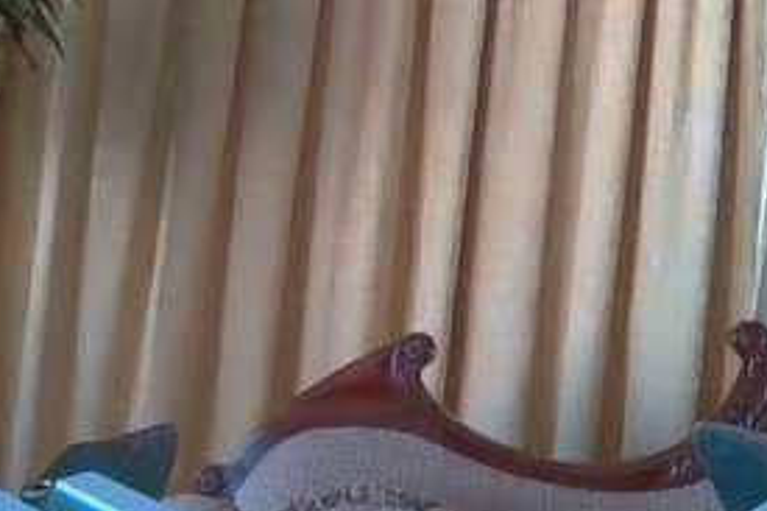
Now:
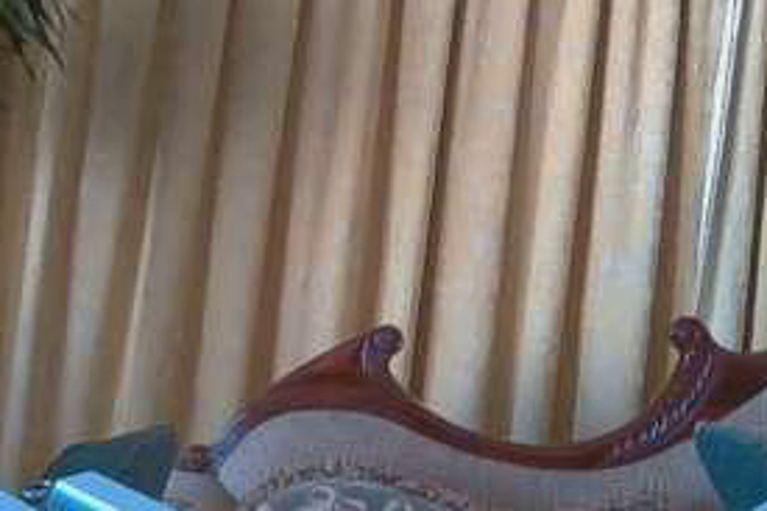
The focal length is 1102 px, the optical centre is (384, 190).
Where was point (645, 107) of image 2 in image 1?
[697, 91]
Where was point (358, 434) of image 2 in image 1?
[386, 453]
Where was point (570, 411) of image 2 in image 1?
[618, 426]
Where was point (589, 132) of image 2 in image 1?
[636, 119]
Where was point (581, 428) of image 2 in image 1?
[631, 444]
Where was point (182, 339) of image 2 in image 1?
[200, 346]
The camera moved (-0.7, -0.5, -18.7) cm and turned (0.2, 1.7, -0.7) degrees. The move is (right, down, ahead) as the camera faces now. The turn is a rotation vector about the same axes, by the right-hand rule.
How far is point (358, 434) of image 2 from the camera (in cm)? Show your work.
Match in image 1: (386, 453)
Lens distortion: small
Corrected for the turn = (386, 453) rotated by (-0.2, -1.7, 0.7) degrees = (350, 457)
Shift in y = 457 - 434 = 23 px
Pixels from centre = 457 - 190 = 267 px
Depth = (focal length · move down - pixels from centre · move ahead) / shift = (1102 · (-0.5) - 267 · (-18.7)) / 23 = (-551 - (-4992.9)) / 23 = 4441.9 / 23 = 193.1 cm
